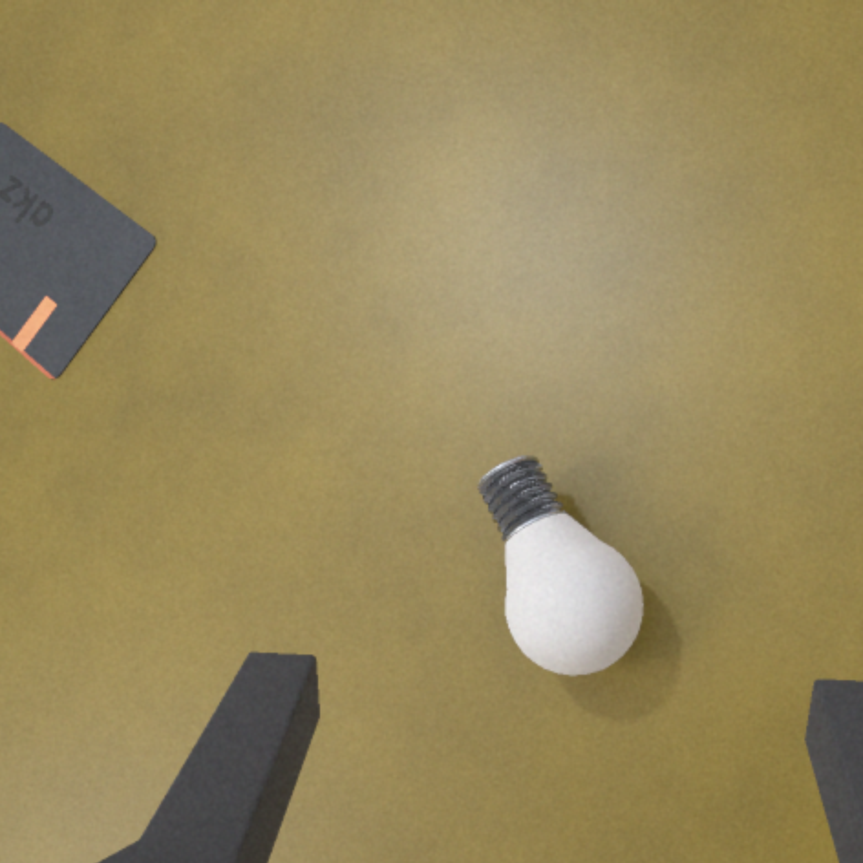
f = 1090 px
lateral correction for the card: Left.
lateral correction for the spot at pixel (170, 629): Left.
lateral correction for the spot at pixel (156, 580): Left.
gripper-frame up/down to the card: 1.0 centimeters up.
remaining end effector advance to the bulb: 8.3 centimeters.
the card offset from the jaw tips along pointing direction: 21.2 centimeters.
